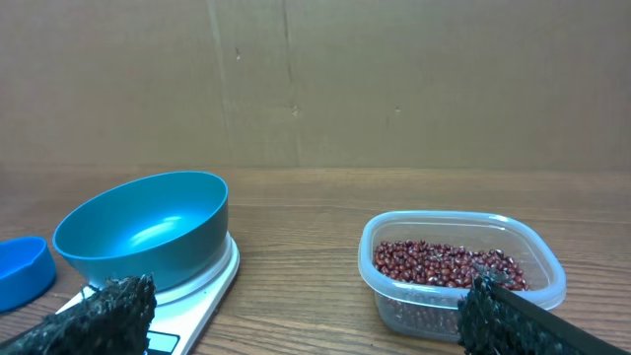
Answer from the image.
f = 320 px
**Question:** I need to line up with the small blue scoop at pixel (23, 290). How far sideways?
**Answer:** 32.1 cm left.

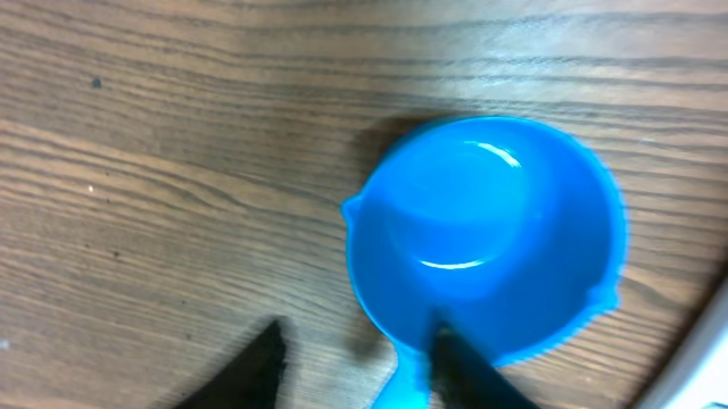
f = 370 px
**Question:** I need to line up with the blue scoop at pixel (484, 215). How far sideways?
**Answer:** 4.8 cm right.

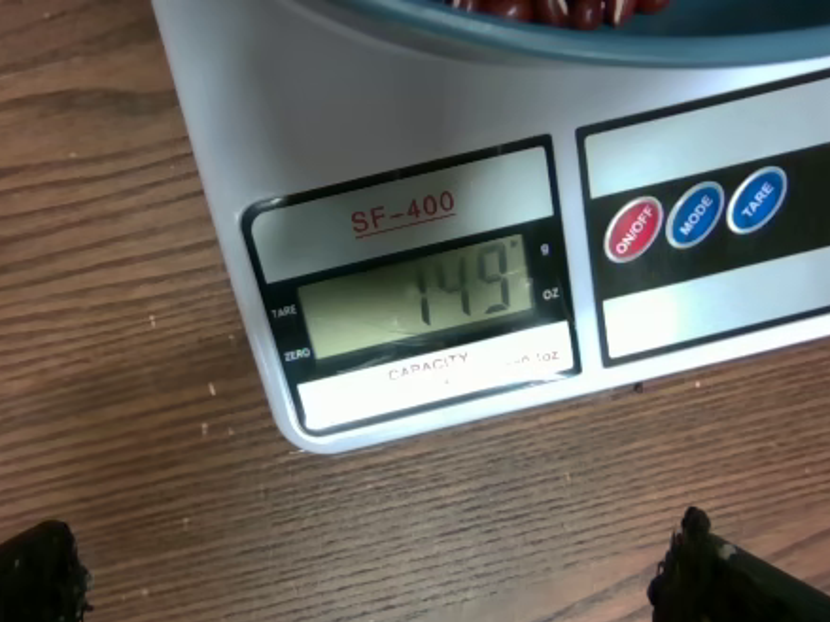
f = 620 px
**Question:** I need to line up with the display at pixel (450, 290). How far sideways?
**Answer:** 1.6 cm right.

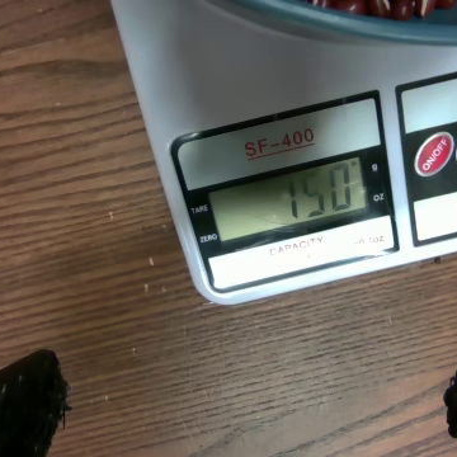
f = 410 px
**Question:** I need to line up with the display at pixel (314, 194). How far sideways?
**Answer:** 1.7 cm right.

